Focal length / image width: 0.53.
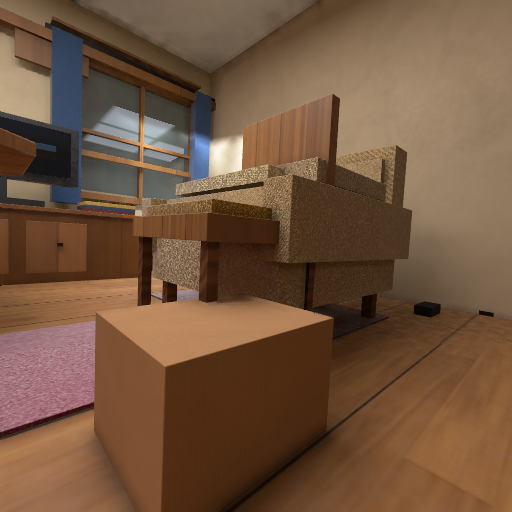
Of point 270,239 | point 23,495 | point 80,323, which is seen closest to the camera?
point 23,495

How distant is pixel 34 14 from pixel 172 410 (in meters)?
4.007

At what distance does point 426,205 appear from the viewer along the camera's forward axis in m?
2.100

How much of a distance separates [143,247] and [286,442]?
29.83 inches

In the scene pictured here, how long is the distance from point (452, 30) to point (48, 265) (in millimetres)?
3437

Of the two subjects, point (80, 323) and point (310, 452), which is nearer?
point (310, 452)

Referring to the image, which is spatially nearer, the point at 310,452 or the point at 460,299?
the point at 310,452

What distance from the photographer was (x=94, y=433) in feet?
1.967

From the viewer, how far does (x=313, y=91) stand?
9.246 ft

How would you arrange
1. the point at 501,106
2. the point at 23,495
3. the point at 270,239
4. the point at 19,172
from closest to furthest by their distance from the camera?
1. the point at 23,495
2. the point at 270,239
3. the point at 19,172
4. the point at 501,106

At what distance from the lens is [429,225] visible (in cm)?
208.6

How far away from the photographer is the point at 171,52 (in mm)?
3670

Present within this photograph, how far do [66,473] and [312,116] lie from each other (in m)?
1.192

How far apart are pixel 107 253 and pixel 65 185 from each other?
26.02 inches

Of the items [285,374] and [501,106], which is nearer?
[285,374]

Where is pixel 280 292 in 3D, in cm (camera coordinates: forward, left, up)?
(93.0, -8.0, -12.0)

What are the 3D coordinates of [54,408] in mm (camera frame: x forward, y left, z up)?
(654, 465, -352)

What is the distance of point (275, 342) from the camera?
1.650 ft

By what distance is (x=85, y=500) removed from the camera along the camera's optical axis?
45.0cm

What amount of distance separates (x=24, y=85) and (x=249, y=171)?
3024 millimetres

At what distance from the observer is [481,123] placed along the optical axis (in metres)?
1.864

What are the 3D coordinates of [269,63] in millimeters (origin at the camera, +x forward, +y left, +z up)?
(3253, -155, 2209)

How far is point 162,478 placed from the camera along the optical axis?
0.369 meters
